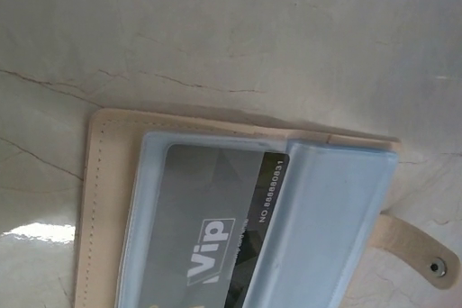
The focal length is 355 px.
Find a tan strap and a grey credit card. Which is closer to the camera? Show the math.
Tan strap: pixel (417, 252), depth: about 19.3 cm
Grey credit card: pixel (205, 242), depth: about 13.6 cm
Compare the depths: 13.6 < 19.3
Closer to the camera: grey credit card
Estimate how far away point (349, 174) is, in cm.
15.8
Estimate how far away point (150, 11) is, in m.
0.102
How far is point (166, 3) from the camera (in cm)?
10.3
